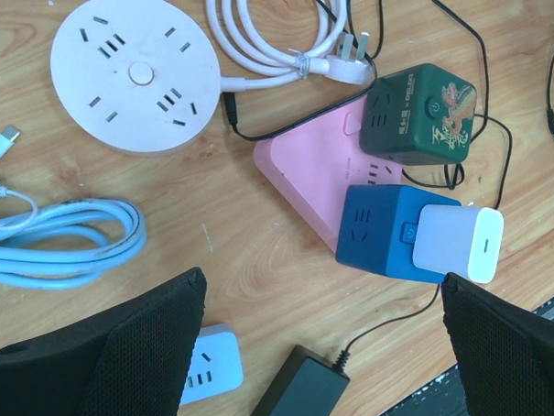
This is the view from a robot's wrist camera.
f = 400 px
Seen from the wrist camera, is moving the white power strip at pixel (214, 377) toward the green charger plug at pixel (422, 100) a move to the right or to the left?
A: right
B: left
A
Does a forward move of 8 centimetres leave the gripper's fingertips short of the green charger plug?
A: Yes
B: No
A
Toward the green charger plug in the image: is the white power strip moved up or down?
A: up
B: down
A
